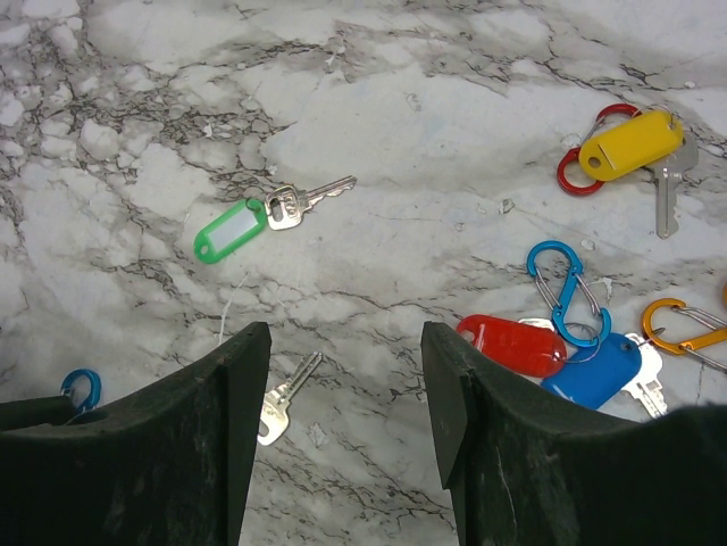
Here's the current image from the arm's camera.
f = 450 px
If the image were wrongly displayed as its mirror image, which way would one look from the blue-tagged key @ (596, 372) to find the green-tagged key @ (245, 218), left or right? right
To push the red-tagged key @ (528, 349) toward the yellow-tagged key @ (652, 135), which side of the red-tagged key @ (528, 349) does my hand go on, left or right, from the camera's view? left
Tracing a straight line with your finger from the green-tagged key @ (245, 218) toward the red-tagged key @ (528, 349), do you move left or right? right
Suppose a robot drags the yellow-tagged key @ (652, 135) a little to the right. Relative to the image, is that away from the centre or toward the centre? away from the centre
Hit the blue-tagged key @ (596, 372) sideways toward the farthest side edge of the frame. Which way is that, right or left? left
